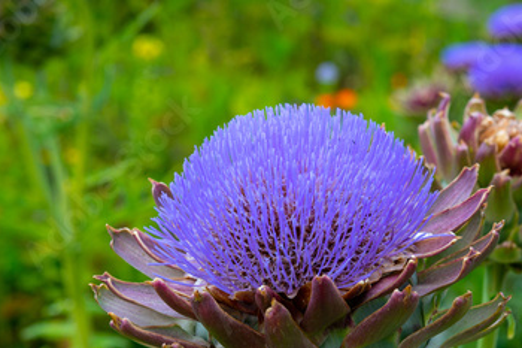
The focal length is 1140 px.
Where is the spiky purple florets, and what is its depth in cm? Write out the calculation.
Location: (294, 200)
Edge pixels: (151, 230), (428, 179)
Span in the image = sqrt((428 - 151)^2 + (230 - 179)^2) = 282 px
Physical span ≈ 8.5 cm
Distance from the camera = focal length * physical span / span in the image = 1140 * 8.5 / 282 = 34.4 cm
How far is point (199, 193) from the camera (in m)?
0.347
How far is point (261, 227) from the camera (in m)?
0.343
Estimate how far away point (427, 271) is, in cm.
34.9
